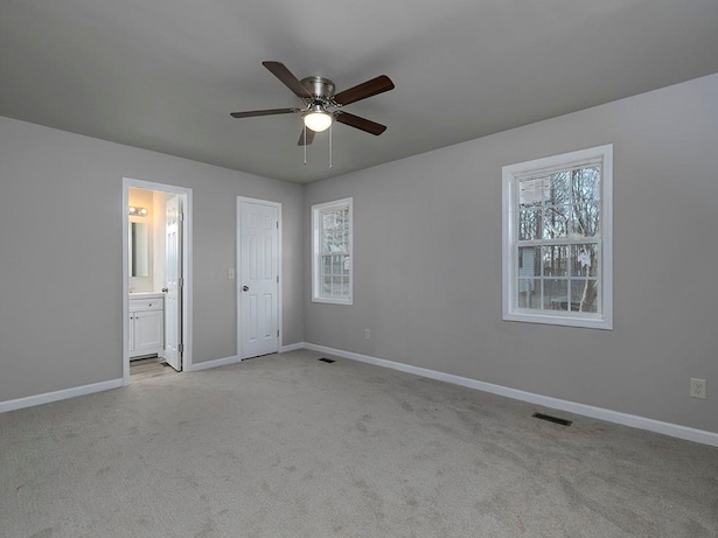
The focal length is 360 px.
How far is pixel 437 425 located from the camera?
9.44ft

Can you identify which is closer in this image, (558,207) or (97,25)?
(97,25)

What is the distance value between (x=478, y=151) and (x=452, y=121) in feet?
1.92

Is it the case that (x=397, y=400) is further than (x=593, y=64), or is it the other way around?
(x=397, y=400)

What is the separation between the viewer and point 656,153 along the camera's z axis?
2725 mm

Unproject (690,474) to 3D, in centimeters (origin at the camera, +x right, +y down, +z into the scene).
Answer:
(200, 124, 216)

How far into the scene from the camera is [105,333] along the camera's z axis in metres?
3.78

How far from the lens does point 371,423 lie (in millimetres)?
2930

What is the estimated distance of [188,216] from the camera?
4457mm

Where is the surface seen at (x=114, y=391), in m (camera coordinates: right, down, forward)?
(-2.51, 1.26, 3.73)

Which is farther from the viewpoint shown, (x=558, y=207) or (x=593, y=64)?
(x=558, y=207)

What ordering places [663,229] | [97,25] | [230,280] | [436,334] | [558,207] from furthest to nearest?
[230,280] > [436,334] > [558,207] > [663,229] > [97,25]

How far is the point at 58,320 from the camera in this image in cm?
350

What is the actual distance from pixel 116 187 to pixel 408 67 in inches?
130

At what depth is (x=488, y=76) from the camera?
8.31 ft

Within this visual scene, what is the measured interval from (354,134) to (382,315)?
2209 mm

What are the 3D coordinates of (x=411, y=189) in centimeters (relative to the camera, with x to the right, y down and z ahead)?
(63, -94, 430)

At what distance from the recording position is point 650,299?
108 inches

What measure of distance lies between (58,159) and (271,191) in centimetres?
240

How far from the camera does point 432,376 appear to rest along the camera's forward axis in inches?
160

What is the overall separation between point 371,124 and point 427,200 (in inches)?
65.4

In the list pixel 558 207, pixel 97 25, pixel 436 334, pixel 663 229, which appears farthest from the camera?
pixel 436 334

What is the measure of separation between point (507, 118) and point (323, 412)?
306cm
